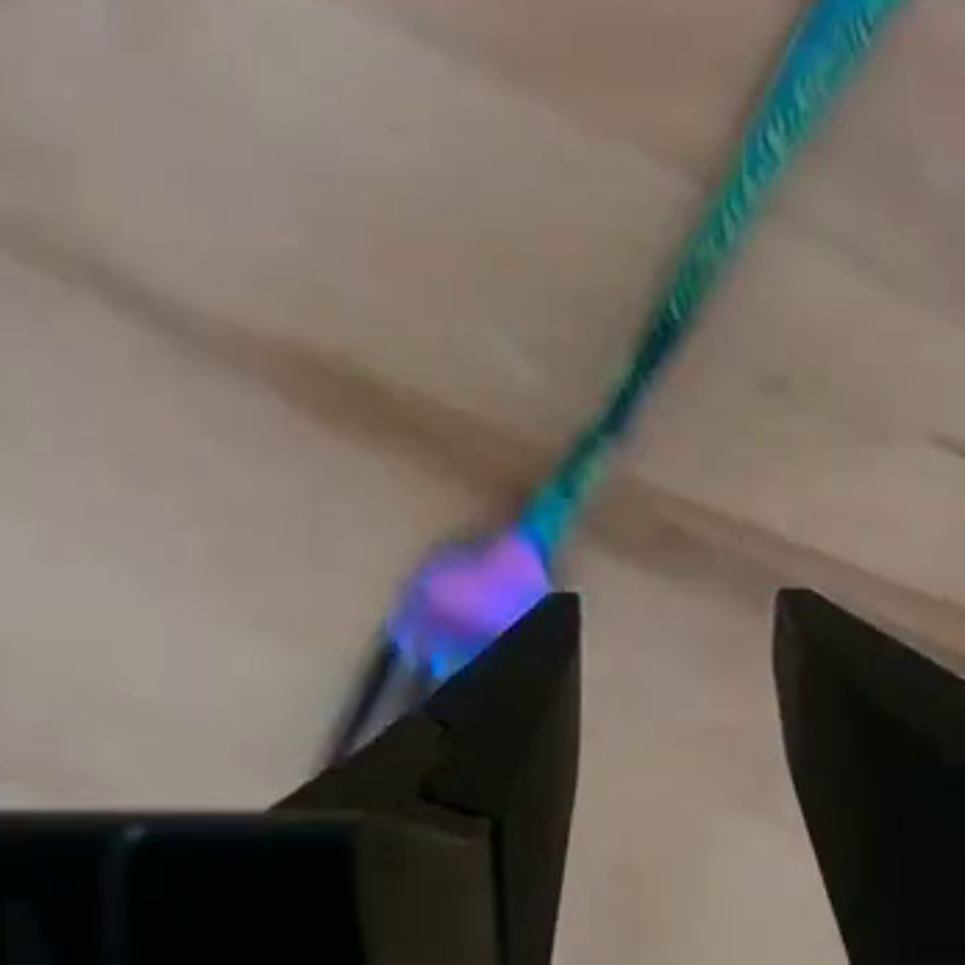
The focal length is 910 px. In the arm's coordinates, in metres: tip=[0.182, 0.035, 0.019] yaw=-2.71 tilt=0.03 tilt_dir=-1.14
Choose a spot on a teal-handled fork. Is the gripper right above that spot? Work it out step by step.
Teal-handled fork: at (693, 273)
Going straight down, the gripper lands at: (669, 521)
Offset right in the image ≈ 0.002 m
Offset up in the image ≈ 0.038 m
Image right, in the arm's axes = (cos(yaw), sin(yaw)) = (cos(-2.71), sin(-2.71)) = (-0.908, -0.418)
Image up, in the arm's axes = (-sin(yaw), cos(yaw)) = (0.418, -0.908)
Move = offset right · image right + offset up · image up = 0.002 · (-0.908, -0.418) + 0.038 · (0.418, -0.908) = (0.014, -0.035) m
New position = tip + move = (0.182, 0.035) + (0.014, -0.035) = (0.196, 0.000) m
Length of the move = √(0.014² + (-0.035)²) = 0.038 m
Lined up (within 0.02 m)? 0.038 ≥ 0.02, so no
